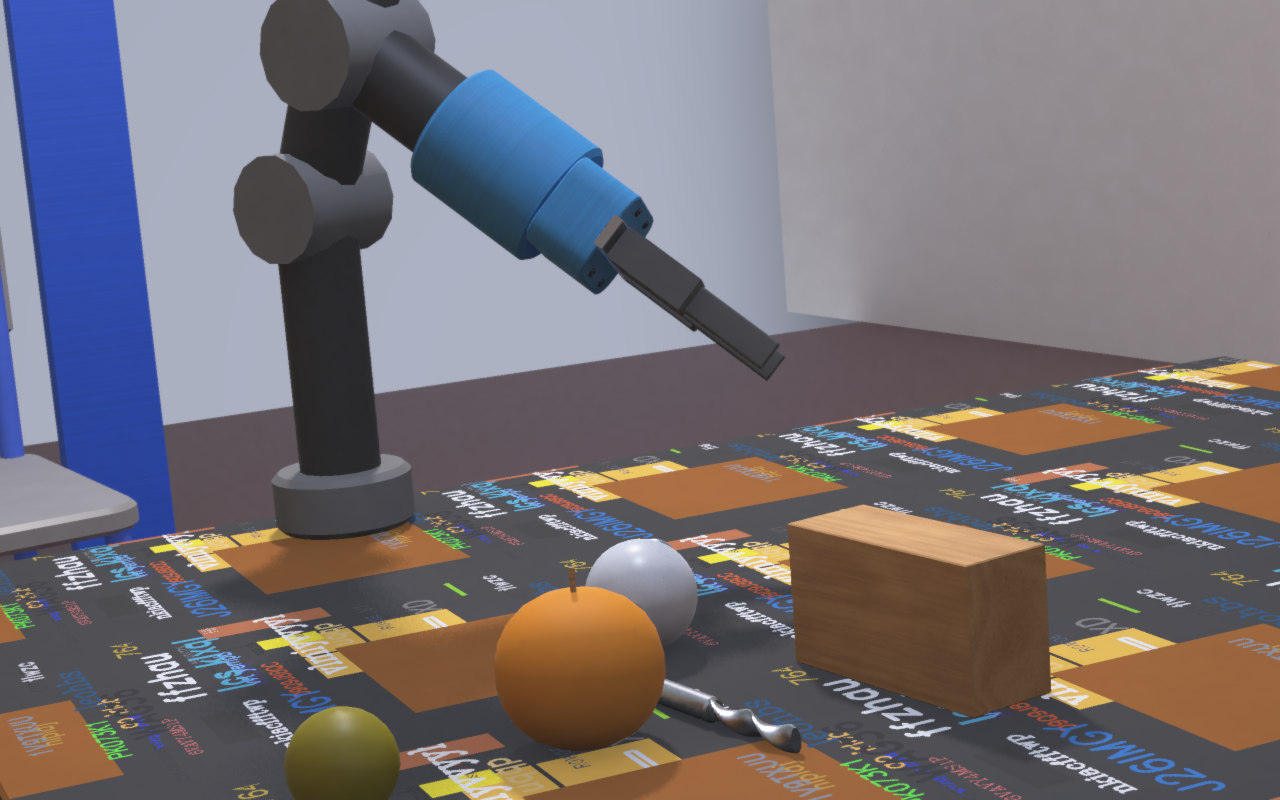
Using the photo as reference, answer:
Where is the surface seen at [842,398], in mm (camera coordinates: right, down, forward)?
(477, -4, 5086)

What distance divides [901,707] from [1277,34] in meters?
4.220

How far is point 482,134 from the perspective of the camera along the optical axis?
3.587 feet

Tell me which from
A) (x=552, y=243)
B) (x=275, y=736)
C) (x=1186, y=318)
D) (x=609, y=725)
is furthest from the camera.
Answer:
(x=1186, y=318)

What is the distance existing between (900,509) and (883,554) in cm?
33.1

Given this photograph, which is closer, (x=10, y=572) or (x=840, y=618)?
(x=840, y=618)

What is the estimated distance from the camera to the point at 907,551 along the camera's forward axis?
0.883 m

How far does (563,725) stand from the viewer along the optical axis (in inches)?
33.03

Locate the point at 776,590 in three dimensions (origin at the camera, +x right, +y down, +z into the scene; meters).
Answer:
(0.068, 0.095, 1.076)

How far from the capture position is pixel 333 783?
0.784 m

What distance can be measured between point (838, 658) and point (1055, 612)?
5.07 inches

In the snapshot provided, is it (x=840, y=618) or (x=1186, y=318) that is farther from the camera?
(x=1186, y=318)

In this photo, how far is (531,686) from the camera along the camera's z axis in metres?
0.838

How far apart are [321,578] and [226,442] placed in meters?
4.041

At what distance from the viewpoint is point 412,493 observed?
4.221 feet

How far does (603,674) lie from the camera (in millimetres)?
834

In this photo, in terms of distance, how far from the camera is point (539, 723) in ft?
2.763
